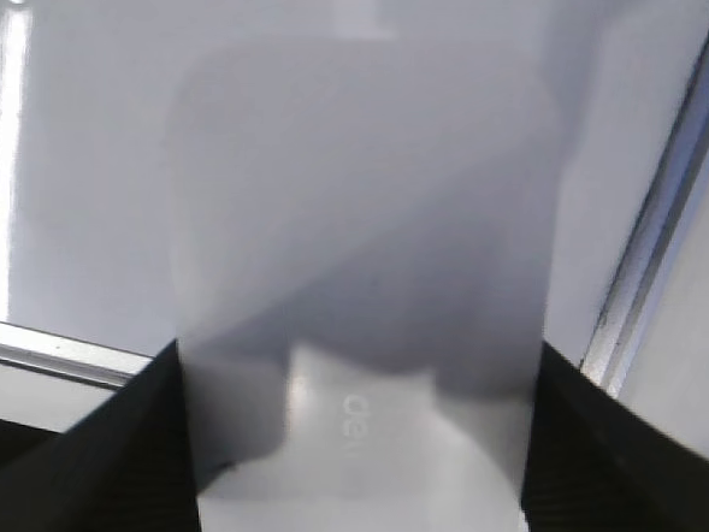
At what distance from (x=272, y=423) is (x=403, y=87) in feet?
0.19

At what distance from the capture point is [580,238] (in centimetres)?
23.5

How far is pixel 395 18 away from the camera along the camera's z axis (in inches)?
8.57

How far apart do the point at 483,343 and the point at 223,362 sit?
0.04 m

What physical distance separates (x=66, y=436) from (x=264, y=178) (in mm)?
45

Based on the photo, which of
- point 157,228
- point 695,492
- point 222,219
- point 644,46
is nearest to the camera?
point 695,492

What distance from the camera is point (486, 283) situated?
0.09 metres

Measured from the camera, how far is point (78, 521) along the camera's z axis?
64mm

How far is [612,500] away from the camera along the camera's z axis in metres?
0.07

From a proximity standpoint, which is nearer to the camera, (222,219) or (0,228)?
(222,219)

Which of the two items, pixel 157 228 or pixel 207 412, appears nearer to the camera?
pixel 207 412

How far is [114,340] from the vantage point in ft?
0.88

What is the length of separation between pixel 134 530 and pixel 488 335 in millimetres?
59

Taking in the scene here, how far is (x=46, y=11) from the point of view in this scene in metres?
0.23

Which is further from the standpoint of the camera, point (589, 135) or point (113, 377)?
point (113, 377)

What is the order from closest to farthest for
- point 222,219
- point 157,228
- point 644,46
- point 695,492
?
point 695,492 → point 222,219 → point 644,46 → point 157,228

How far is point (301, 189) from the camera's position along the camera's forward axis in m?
0.09

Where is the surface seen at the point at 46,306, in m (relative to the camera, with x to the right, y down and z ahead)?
(-0.137, 0.018, 0.266)

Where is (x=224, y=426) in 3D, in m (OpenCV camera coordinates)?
(-0.022, 0.027, 0.103)

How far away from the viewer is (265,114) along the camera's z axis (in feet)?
0.28

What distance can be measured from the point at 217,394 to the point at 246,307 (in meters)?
0.02

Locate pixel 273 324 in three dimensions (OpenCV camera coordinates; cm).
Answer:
(-1.3, 0.9, 9.5)

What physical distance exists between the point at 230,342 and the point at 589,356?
0.19m
